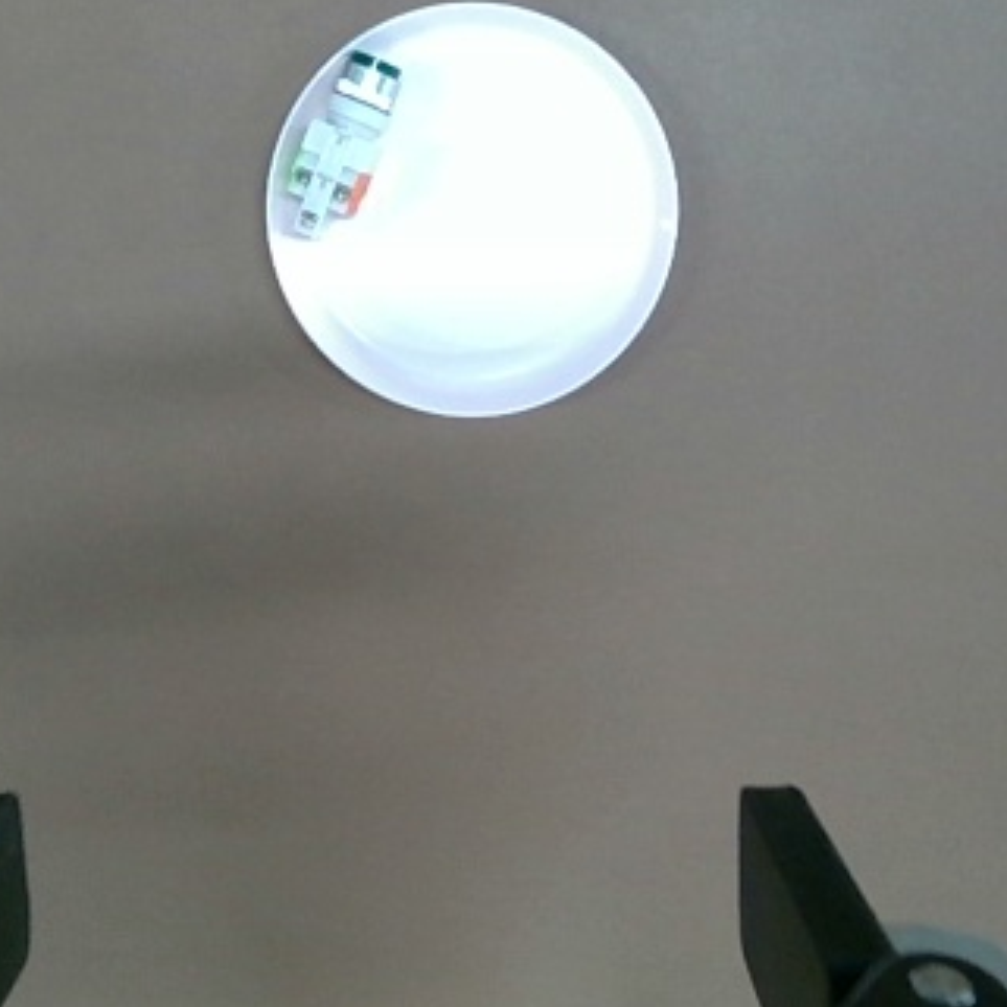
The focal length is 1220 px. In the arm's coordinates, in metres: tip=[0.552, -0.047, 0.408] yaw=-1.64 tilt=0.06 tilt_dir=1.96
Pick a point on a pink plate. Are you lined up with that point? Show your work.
Pink plate: at (475, 205)
Where the gripper would land: (477, 375)
Error right in the picture ≈ 0.000 m
Error up in the picture ≈ 0.078 m
Picture right, in the arm's axes = (cos(yaw), sin(yaw)) = (cos(-1.64), sin(-1.64)) = (-0.069, -0.998)
Picture up, in the arm's axes = (-sin(yaw), cos(yaw)) = (0.998, -0.069)
Move = error right × picture right + error up × picture up = 0.000 × (-0.069, -0.998) + 0.078 × (0.998, -0.069) = (0.078, -0.005) m
New position = tip + move = (0.552, -0.047) + (0.078, -0.005) = (0.630, -0.052) m
Distance to move = √(0.078² + (-0.005)²) = 0.078 m
Lined up (within 0.02 m)? 0.078 ≥ 0.02, so no
